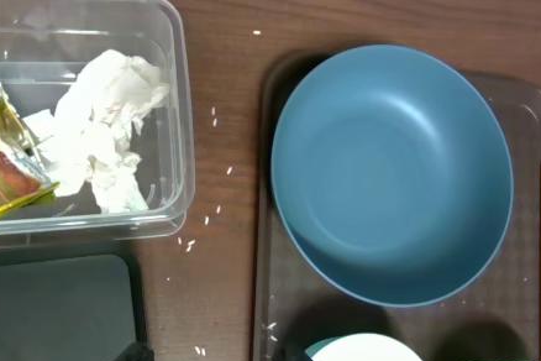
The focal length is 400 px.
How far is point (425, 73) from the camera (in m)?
0.321
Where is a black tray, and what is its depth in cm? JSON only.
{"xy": [478, 327], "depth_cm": 35.4}
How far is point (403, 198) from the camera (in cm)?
35.0
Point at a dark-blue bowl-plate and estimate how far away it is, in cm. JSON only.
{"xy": [394, 173], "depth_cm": 35.1}
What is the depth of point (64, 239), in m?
0.304
